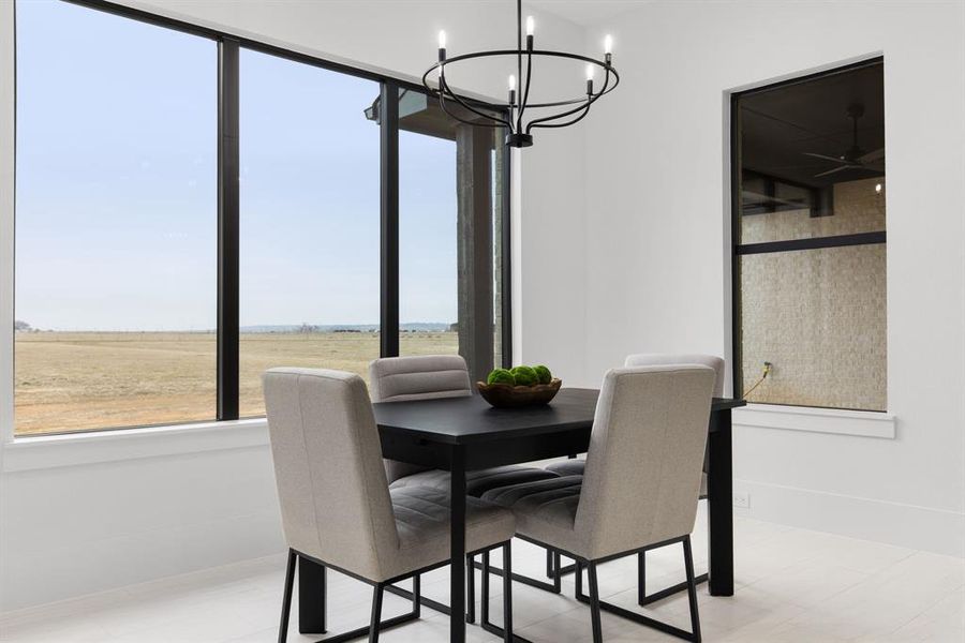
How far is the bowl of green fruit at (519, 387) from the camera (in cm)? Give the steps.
Edges: (478, 390), (561, 381)
True size: about 28.4 cm
Apparent size = sqrt((561 - 478)^2 + (390 - 381)^2) = 83 px
Focal length: about 760 px
Depth = focal length * true size / apparent size = 760 * 28.4 / 83 = 260.0 cm
